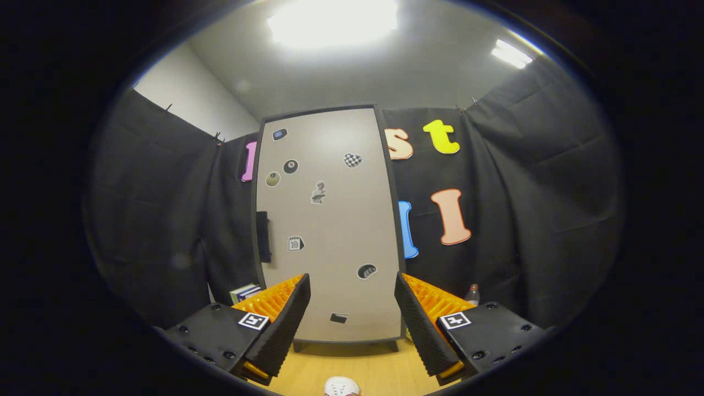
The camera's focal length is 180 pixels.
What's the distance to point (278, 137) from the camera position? 478 mm.
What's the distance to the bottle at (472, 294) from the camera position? 739 mm.
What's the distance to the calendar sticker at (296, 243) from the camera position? 425 mm.
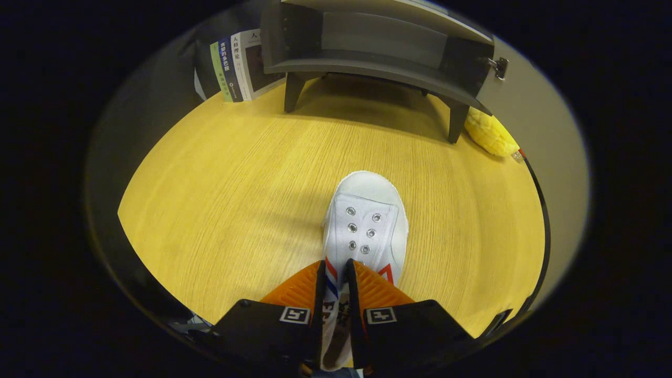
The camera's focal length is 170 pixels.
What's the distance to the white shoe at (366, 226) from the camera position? 147 mm.
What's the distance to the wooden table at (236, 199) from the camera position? 190 mm.
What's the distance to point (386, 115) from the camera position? 290 mm.
